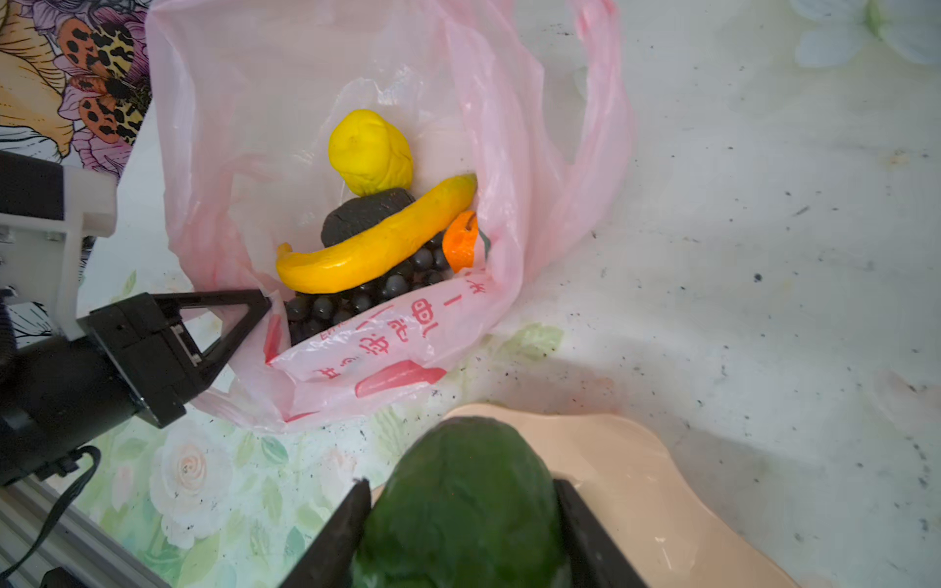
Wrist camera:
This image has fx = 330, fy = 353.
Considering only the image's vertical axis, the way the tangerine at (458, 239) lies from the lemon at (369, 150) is down.
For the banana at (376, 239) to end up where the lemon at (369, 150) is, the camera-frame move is 1.1 cm to the left, 7.1 cm up and 1.9 cm forward.
